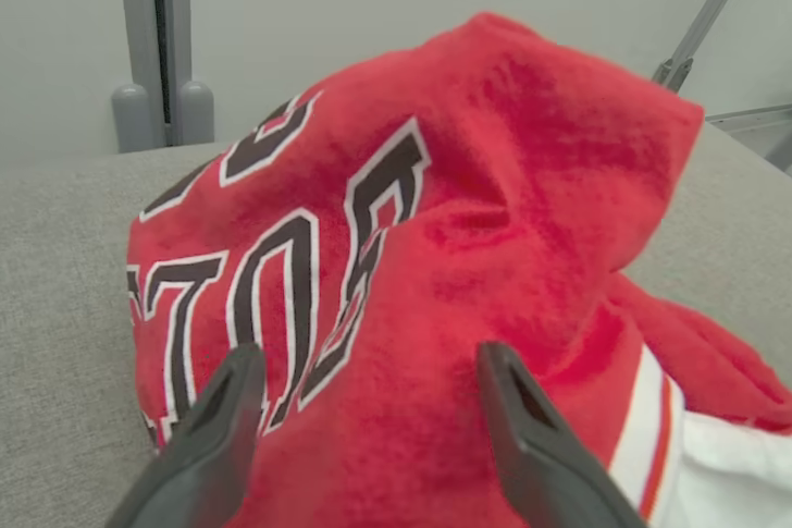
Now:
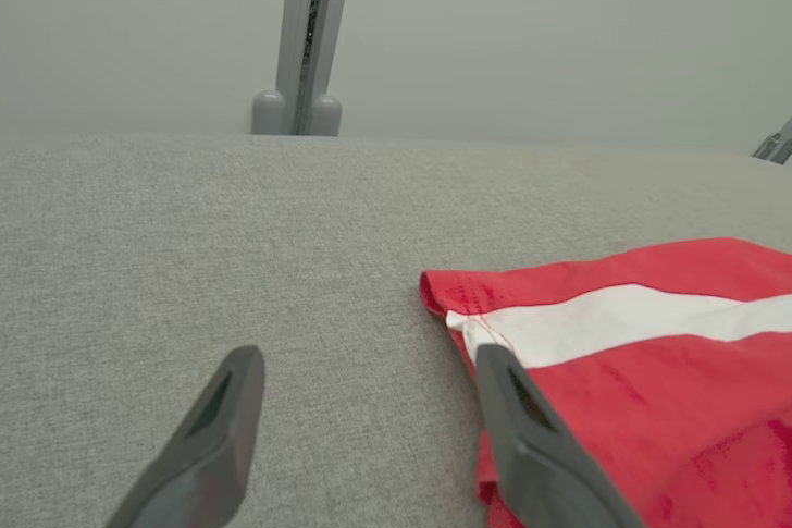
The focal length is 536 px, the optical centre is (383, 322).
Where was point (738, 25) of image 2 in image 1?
out of view
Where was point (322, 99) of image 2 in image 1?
[188, 86]
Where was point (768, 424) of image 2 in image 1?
hidden
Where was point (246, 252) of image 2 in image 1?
[55, 327]
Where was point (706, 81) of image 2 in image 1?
[593, 14]
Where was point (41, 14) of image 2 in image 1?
out of view
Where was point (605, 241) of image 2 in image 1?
hidden
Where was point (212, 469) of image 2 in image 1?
on the gripper
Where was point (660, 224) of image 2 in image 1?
hidden
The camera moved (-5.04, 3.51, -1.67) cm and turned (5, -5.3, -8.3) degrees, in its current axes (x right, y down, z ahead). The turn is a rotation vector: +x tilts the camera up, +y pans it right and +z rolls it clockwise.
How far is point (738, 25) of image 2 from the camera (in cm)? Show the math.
Same point in image 1: out of view, so can't triangulate
Depth by eye ≈ 77.9 cm
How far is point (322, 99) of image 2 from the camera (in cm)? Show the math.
Same point in image 1: (188, 86)
Lens distortion: small
Without the rotation = (188, 86) rotated by (-5, 5.3, 8.3) degrees = (278, 125)
Parallax in x = 278 − 322 = -44 px
Pixels from centre = 278 − 383 = -105 px
Depth = (focal length × move right − pixels from centre × move ahead) / parallax = (536 × (-5.04) − (-105) × (-1.67)) / (-44) = (-2701.44 − 175.35) / (-44) = -2876.79 / (-44) = 65.4 cm
